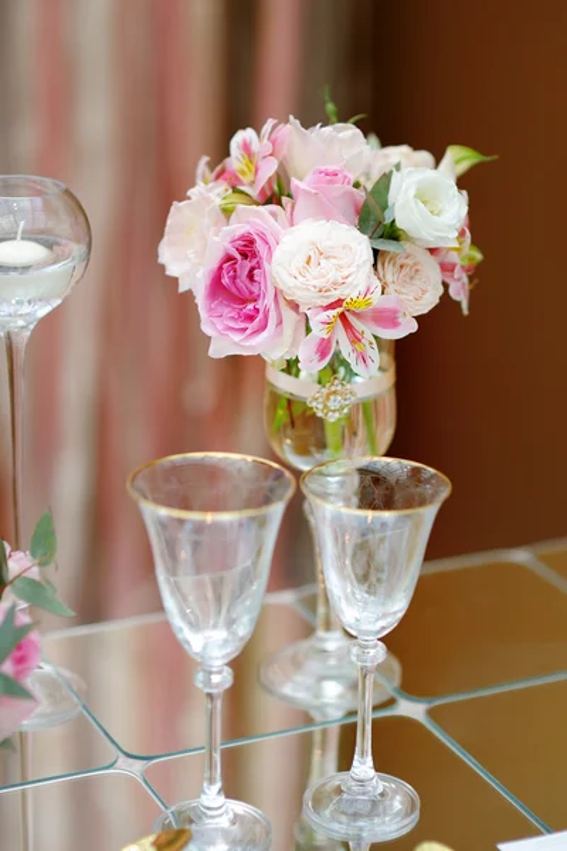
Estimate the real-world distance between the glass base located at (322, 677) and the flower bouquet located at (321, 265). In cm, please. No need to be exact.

Around 29 centimetres

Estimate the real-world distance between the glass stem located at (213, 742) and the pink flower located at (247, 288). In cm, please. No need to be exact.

Around 26 centimetres

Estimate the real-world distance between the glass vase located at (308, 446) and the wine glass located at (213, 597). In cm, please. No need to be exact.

Around 25 centimetres

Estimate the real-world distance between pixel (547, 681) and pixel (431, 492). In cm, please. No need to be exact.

Around 24 centimetres

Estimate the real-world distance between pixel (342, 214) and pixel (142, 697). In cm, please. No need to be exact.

Around 32 centimetres

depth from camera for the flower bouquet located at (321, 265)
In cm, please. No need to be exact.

Around 120 centimetres

